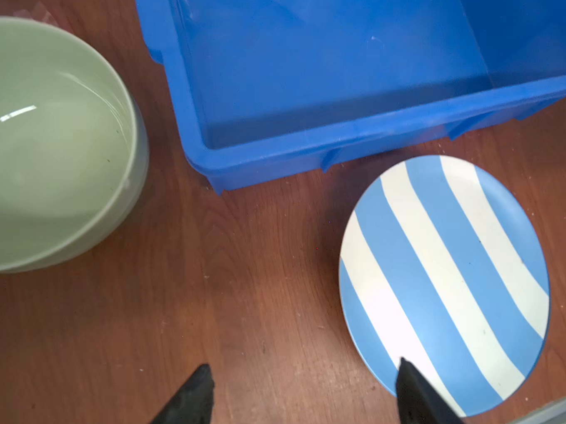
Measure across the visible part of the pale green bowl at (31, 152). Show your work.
True size ≈ 15.9 cm
Opposite edges: (30, 20), (30, 268)
Size in the image = 268 − 20 = 248 px
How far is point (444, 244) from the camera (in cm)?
27.7
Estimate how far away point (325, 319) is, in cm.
25.5
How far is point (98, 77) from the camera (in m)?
0.212
